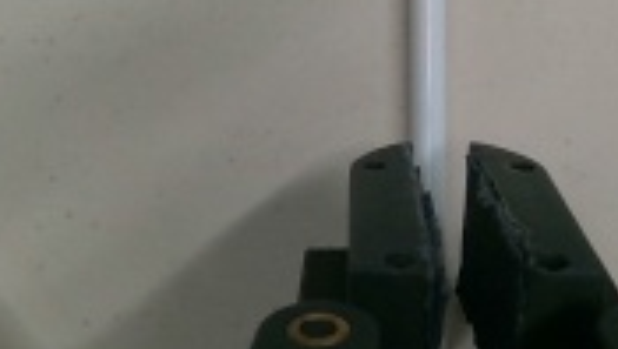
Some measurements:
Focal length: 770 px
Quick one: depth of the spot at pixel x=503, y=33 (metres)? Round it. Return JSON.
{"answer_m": 0.13}
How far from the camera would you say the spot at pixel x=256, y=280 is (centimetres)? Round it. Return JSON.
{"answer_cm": 12}
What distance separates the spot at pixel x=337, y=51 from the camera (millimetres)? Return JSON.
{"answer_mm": 128}
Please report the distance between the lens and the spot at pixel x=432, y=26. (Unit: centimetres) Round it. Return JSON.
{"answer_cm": 13}
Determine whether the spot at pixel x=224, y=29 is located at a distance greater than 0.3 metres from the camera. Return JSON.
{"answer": false}
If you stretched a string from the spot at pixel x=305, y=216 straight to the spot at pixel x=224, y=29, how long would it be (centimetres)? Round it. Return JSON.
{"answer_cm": 3}
